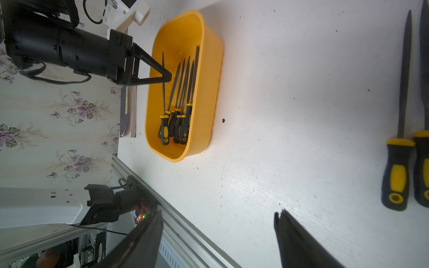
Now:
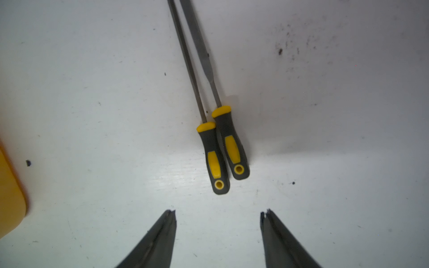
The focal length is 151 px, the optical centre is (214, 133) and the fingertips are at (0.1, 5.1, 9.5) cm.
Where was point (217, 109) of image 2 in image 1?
[423, 131]
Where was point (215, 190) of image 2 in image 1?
[385, 201]
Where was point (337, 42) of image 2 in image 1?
out of view
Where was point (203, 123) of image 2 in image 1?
[397, 138]
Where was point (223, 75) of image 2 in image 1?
out of view
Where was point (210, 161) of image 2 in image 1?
[394, 173]
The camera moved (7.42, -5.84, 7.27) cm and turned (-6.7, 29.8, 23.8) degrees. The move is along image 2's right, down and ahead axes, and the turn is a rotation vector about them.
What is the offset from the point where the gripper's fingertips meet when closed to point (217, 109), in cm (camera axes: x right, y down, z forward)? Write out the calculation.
Same point in image 1: (423, 131)
Lens distortion: small
With the camera's turn undone = (423, 131) rotated by (6.7, -29.8, -23.8) degrees = (273, 73)
Disparity in x = 273 − 217 = 56 px
Pixels from centre = 273 − 214 = 59 px
Depth = (focal length × move right − pixels from centre × move ahead) / disparity = (151 × 7.42 − 59 × 7.27) / 56 = (1120.42 − 428.93) / 56 = 691.49 / 56 = 12.3 cm
Right of the camera ≈ 0.2 cm
Down from the camera ≈ -1.8 cm
Offset = (right, down, depth) − fingertips = (0.2, -1.8, 12.3) − (0.1, 5.1, 9.5) = (0.1, -6.9, 2.8) cm
Is that point where the fingertips would close? no
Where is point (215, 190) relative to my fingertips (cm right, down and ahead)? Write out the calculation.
Same point in image 1: (385, 201)
Lens distortion: small
With the camera's turn undone = (385, 201) rotated by (6.7, -29.8, -23.8) degrees = (270, 127)
Disparity in y = 127 − 190 = -63 px
Pixels from centre = 127 − 133 = -6 px
Depth = (focal length × move down − pixels from centre × move ahead) / disparity = (151 × (-5.84) − (-6) × 7.27) / (-63) = (-881.84 − (-43.62)) / (-63) = -838.22 / (-63) = 13.3 cm
Right of the camera ≈ 0.1 cm
Down from the camera ≈ 4.7 cm
Offset = (right, down, depth) − fingertips = (0.1, 4.7, 13.3) − (0.1, 5.1, 9.5) = (0.0, -0.4, 3.8) cm
Is that point where the fingertips would close? no
